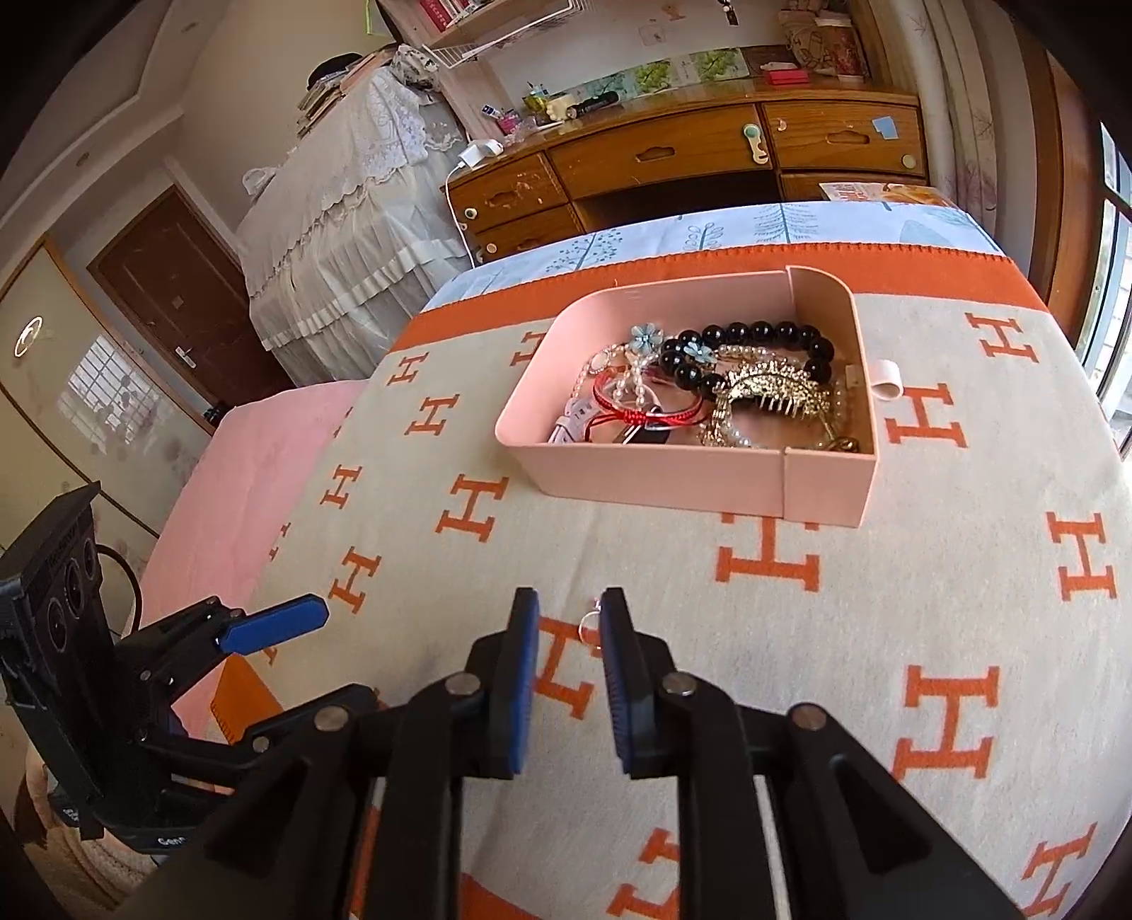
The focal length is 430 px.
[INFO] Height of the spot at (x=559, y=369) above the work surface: 26 mm.
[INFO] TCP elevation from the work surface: 61 mm.
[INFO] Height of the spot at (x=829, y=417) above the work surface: 16 mm.
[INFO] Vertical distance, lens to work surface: 176 mm.
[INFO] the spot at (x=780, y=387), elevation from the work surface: 20 mm.
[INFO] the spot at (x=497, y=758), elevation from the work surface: 106 mm.
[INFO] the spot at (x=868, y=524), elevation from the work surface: 0 mm.
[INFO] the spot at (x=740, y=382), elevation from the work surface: 24 mm.
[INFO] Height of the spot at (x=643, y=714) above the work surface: 93 mm.
